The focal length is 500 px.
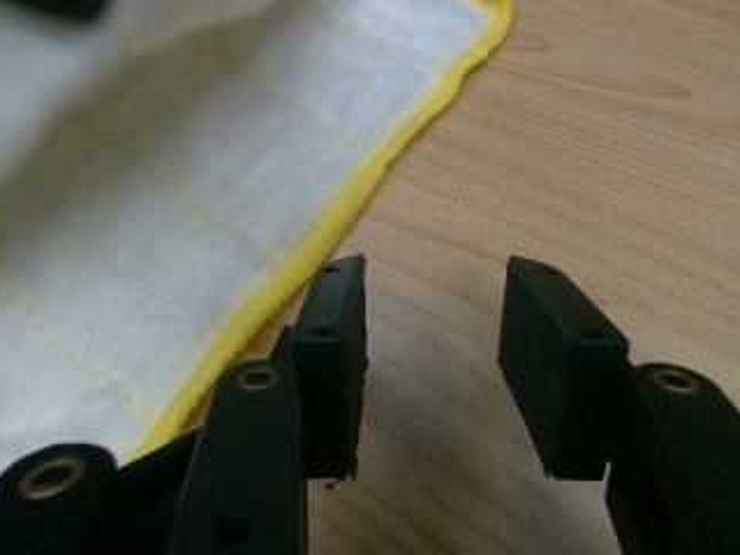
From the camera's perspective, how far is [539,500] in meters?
0.102

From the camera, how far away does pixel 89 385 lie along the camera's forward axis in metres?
0.113

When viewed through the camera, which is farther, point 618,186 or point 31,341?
point 618,186

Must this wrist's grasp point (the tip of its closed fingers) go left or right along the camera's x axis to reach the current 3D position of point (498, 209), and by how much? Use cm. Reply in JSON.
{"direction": "right", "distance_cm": 2.4}

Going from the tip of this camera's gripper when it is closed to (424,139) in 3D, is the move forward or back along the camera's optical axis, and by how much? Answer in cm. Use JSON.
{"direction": "forward", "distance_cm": 4.2}

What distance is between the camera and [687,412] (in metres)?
0.060

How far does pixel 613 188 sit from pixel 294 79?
106mm

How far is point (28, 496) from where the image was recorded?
53 mm

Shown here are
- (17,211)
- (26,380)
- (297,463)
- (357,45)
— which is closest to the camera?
(297,463)

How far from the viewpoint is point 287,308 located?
4.89 inches

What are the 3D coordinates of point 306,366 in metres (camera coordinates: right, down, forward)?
(-0.009, 0.013, 0.072)

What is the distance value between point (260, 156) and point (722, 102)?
15.3cm

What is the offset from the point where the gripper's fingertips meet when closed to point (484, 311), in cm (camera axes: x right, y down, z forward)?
(1.6, 0.0, 1.2)

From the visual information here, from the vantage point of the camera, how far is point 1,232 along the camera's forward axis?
0.440ft

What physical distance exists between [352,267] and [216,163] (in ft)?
0.245

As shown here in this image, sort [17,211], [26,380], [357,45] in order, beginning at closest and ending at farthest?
[26,380] < [17,211] < [357,45]

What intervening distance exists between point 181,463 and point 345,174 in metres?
0.098

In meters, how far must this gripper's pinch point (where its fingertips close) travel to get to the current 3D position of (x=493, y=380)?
0.022

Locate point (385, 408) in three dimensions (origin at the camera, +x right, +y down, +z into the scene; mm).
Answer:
(3, 29, 111)

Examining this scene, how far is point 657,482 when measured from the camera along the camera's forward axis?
0.181 feet

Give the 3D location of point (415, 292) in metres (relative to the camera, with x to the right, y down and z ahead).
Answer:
(0.011, 0.004, 0.127)

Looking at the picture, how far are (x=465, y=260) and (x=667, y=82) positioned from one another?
107 mm

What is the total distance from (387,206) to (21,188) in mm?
102

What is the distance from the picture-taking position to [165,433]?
0.107m

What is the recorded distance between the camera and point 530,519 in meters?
0.100

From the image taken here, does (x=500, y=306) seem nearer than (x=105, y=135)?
Yes
